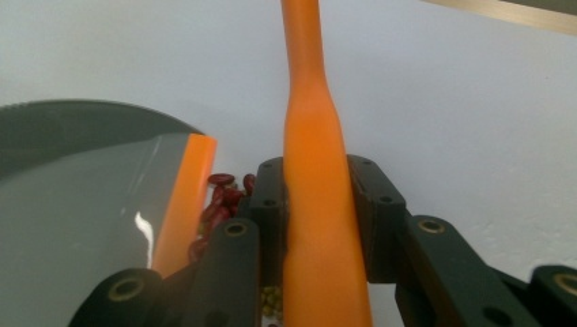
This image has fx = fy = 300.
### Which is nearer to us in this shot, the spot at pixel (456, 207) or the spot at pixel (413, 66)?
The nearer to the camera, of the spot at pixel (456, 207) and the spot at pixel (413, 66), is the spot at pixel (456, 207).

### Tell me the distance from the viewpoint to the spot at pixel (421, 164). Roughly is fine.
From where the picture was taken, the spot at pixel (421, 164) is about 0.18 metres away.

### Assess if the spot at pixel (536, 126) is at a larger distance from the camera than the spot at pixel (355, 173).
yes

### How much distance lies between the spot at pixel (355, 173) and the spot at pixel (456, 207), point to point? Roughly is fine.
In the real scene, the spot at pixel (355, 173) and the spot at pixel (456, 207) are separated by 0.10 metres, point to point.

